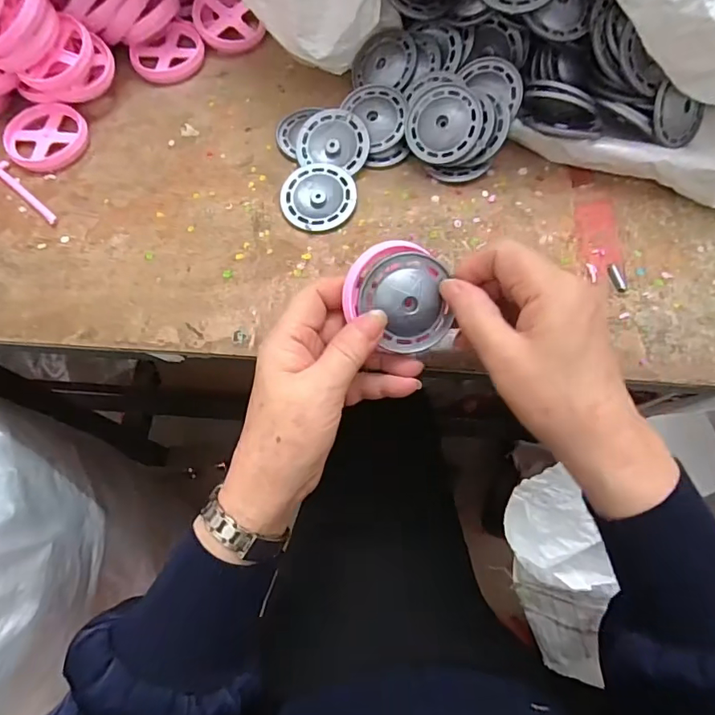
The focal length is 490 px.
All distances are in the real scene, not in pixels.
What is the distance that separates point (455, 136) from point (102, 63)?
0.30 metres

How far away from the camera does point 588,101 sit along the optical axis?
0.37 meters

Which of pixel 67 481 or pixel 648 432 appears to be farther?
pixel 67 481

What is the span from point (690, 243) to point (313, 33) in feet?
1.08

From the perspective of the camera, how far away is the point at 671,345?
0.34 m

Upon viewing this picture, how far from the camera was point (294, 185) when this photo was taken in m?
0.39

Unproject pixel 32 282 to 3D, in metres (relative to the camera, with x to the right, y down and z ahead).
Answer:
(-0.244, -0.056, 0.372)

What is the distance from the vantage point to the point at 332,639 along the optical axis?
0.41 m

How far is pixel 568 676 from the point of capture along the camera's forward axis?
1.257 feet

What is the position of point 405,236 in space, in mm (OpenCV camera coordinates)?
(36, -92, 375)

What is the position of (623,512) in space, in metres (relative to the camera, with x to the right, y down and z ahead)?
(0.128, 0.074, 0.237)

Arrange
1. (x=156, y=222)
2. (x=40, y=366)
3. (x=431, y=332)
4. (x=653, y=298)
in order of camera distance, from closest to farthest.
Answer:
(x=431, y=332), (x=653, y=298), (x=156, y=222), (x=40, y=366)

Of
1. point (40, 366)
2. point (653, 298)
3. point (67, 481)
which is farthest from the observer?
point (40, 366)

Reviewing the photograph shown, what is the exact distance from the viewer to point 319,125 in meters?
0.40

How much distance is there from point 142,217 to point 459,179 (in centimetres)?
25.1

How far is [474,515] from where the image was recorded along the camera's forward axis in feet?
1.68

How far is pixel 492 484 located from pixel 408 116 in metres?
0.36

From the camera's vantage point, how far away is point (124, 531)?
1.772 ft

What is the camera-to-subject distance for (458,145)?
377 mm

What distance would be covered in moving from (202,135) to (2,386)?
421 millimetres

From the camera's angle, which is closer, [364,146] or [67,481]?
[364,146]

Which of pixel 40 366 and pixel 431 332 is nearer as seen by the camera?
pixel 431 332

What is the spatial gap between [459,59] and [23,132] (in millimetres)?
362
